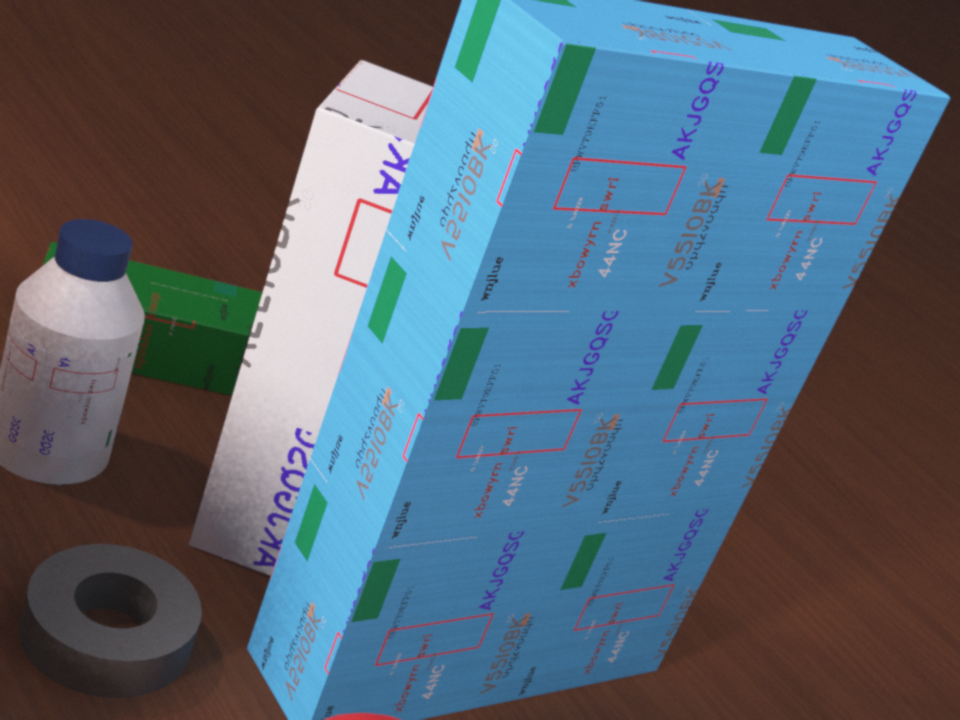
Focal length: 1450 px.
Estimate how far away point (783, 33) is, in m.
0.528
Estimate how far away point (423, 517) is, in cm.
51.1
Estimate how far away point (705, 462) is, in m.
0.585
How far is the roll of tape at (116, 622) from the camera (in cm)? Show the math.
True size ≈ 6.4 cm
Endpoints: (25, 600), (193, 642)
Apparent size = √((193 - 25)² + (642 - 600)²) = 173 px
Depth = focal length × true size / apparent size = 1450 × 6.4 / 173 = 53.6 cm
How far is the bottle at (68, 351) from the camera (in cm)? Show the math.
True size ≈ 11.8 cm
Endpoints: (38, 481), (100, 221)
Apparent size = √((100 - 38)² + (481 - 221)²) = 267 px
Depth = focal length × true size / apparent size = 1450 × 11.8 / 267 = 64.1 cm
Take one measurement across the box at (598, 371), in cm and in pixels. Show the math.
True size ≈ 29.2 cm
Endpoints: (488, 704), (717, 15)
Apparent size = √((717 - 488)² + (704 - 15)²) = 726 px
